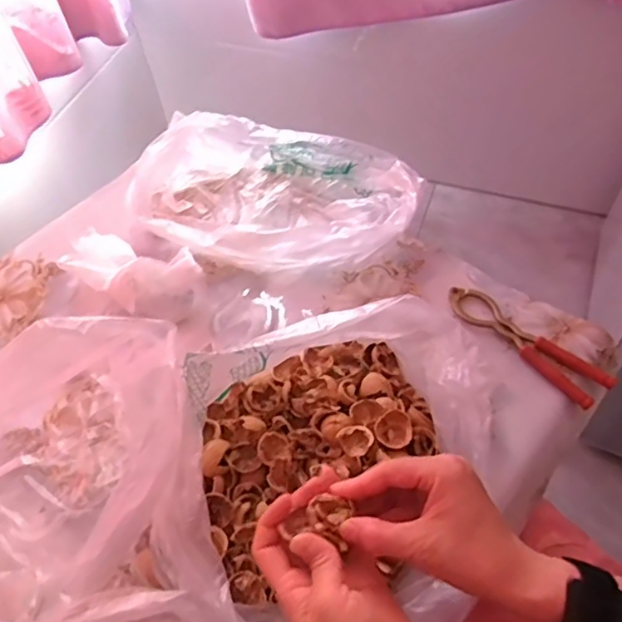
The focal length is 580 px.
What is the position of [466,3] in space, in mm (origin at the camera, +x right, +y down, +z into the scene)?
(293, -580, 1078)

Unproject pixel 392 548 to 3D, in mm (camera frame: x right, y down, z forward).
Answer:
(51, 148, 365)

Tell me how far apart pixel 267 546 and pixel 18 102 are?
0.958 metres

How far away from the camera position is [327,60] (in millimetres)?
1432

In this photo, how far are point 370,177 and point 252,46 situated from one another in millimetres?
960

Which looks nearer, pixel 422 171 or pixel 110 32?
pixel 110 32

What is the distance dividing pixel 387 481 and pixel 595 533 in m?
0.771

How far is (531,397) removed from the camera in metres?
0.554

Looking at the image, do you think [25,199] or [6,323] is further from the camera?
[25,199]

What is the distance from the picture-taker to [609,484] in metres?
1.014

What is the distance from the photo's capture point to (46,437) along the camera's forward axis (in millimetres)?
568

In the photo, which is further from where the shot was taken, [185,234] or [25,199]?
[25,199]

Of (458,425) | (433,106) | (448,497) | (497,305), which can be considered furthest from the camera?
(433,106)

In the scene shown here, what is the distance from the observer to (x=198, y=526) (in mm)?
423

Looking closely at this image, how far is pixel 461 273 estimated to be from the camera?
64.5 cm

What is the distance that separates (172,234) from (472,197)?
986mm

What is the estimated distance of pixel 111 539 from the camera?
0.424 metres

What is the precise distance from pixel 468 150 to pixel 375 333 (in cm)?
98.5

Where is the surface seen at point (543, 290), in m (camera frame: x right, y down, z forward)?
(0.512, -0.045, 1.272)

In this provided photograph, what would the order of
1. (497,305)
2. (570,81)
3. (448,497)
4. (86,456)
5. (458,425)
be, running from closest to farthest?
(448,497)
(458,425)
(86,456)
(497,305)
(570,81)

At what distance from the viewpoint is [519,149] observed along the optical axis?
1.320 meters

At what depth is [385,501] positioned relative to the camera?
409 millimetres

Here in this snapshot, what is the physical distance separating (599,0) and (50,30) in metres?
1.000
